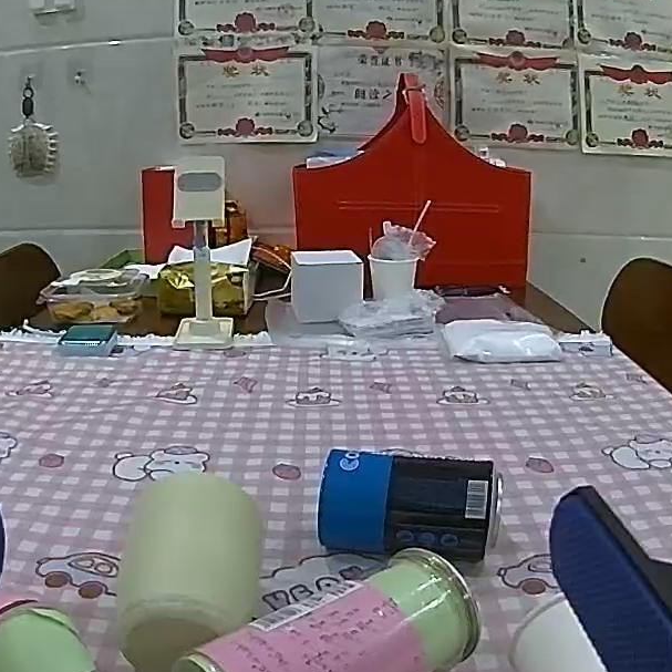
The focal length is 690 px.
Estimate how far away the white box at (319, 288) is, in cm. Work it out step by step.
Actual size ≈ 10.2 cm
Endpoints: (291, 288), (362, 288)
Size in pixels = 362 − 291 = 71 px
Depth = focal length × actual size / size in pixels = 690 × 10.2 / 71 = 99.1 cm
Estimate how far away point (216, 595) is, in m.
0.32
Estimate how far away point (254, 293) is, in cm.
105.8
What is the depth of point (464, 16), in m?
1.26
